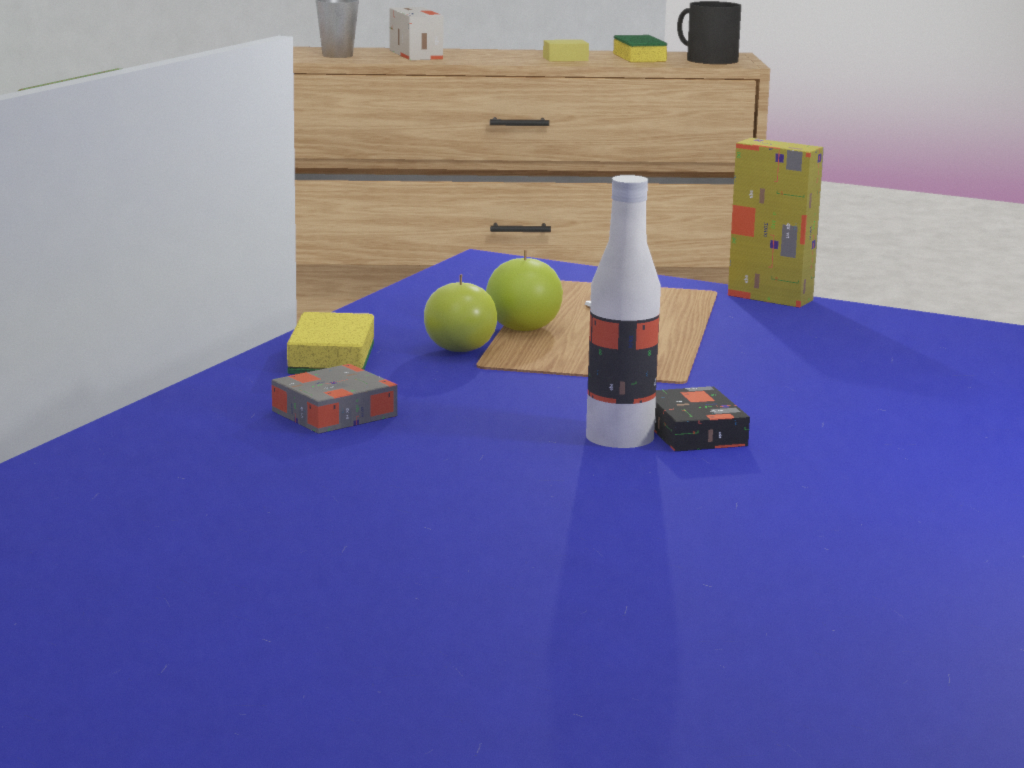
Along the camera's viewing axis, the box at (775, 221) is 2.2 m out.
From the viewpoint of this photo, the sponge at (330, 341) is 1.9 m away.
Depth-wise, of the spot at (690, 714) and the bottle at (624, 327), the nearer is the spot at (690, 714).
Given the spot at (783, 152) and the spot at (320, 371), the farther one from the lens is the spot at (783, 152).
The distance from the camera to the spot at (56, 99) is 2.0 m.
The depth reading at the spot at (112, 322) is 2.2 m.
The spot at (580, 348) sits 2.0 m from the camera.
